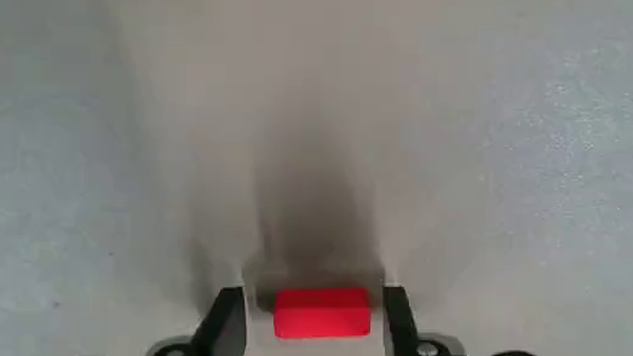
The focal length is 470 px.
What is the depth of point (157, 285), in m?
0.160
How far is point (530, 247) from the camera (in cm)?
16.0
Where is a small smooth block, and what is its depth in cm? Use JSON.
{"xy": [308, 314], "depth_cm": 15.0}
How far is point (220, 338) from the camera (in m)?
0.121
